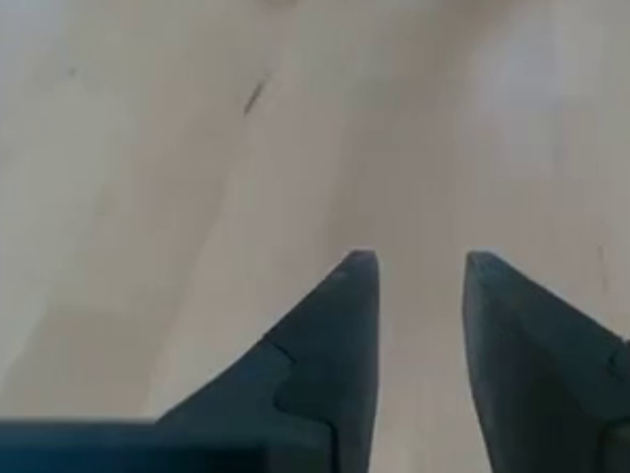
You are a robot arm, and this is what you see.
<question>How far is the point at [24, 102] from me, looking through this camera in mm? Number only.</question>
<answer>319</answer>
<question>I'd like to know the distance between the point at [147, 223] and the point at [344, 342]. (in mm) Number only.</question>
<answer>219</answer>
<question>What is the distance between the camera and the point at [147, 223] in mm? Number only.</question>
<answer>284</answer>
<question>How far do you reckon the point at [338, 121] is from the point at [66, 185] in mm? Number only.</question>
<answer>122</answer>
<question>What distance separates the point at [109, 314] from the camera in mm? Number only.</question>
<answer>261</answer>
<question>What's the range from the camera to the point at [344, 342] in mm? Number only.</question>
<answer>78</answer>
